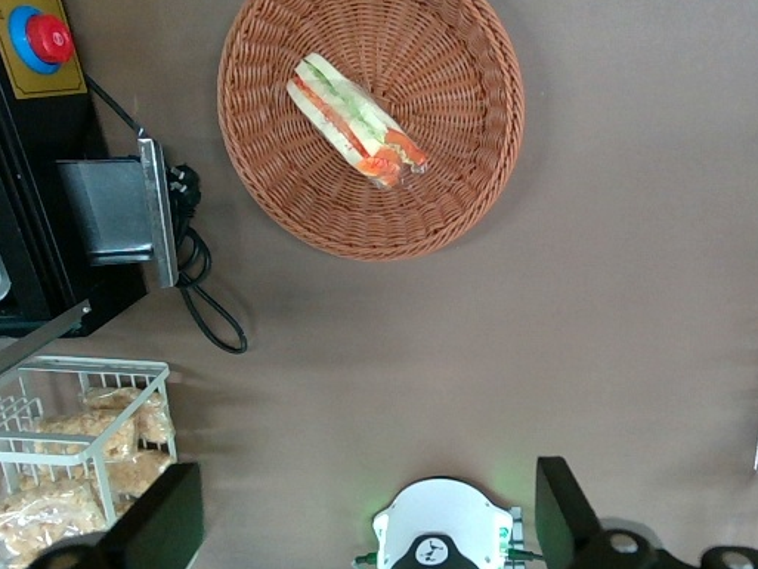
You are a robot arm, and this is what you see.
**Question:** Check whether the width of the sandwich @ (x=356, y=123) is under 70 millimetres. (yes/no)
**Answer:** yes

